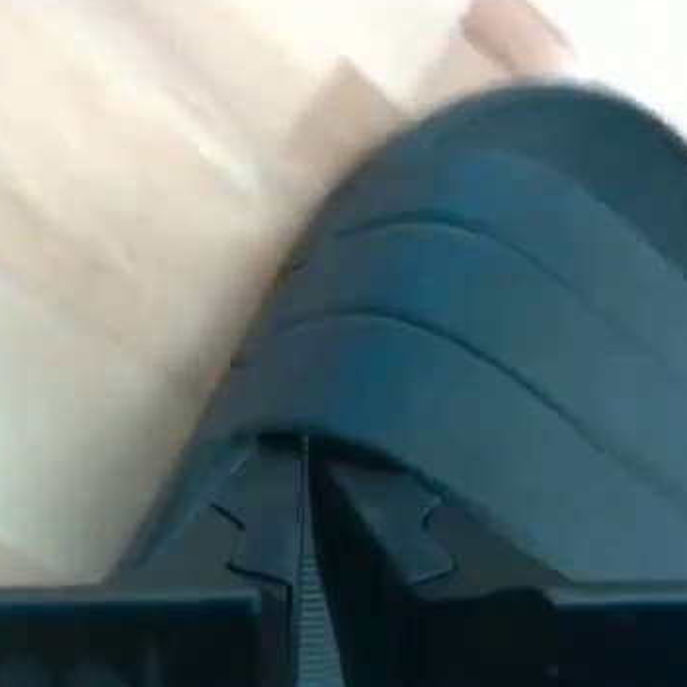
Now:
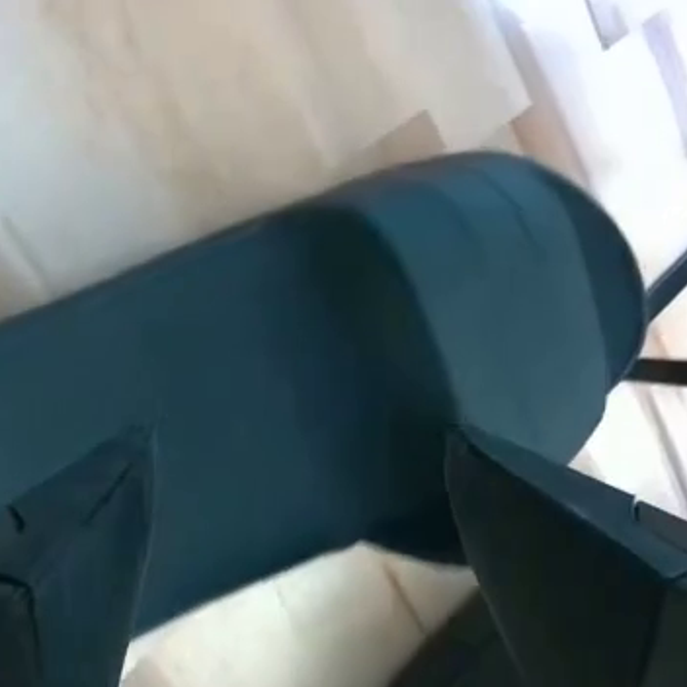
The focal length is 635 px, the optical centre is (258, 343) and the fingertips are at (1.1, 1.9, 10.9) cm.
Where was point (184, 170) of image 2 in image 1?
[62, 268]
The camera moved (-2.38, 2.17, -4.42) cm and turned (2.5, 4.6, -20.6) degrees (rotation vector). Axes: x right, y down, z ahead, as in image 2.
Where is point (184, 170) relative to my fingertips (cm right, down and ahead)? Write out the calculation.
In image 1: (62, 268)
Lens distortion: small
Without the rotation = (62, 268) rotated by (-2.5, -4.6, 20.6) degrees = (42, 219)
Parallax in x = 42 - 184 = -142 px
Pixels from centre = 42 - 258 = -216 px
Depth = (focal length * move right - pixels from centre * move ahead) / parallax = (635 * (-2.38) - (-216) * (-4.42)) / (-142) = (-1511.3 - 954.72) / (-142) = -2466.02 / (-142) = 17.4 cm
Right of the camera = (x - centre x) * depth / focal length = (184 - 258) * 17.4 / 635 = -2.0 cm
Down from the camera = (y - centre y) * depth / focal length = (170 - 343) * 17.4 / 635 = -4.7 cm
From the fingertips = (right, down, depth) - fingertips = (-2.0, -4.7, 17.4) - (1.1, 1.9, 10.9) = (-3.1, -6.6, 6.5) cm
Between the fingers? no
